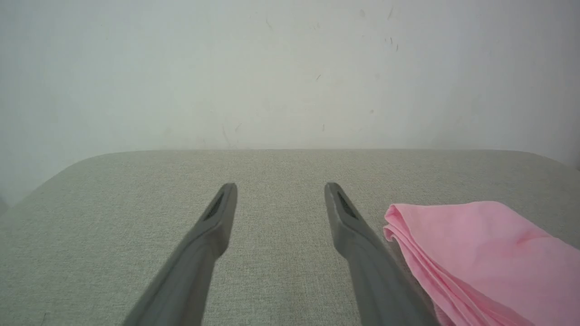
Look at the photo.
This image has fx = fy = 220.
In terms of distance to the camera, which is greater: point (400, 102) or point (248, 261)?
point (400, 102)
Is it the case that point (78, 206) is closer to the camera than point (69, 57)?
yes
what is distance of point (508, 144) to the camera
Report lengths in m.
0.674
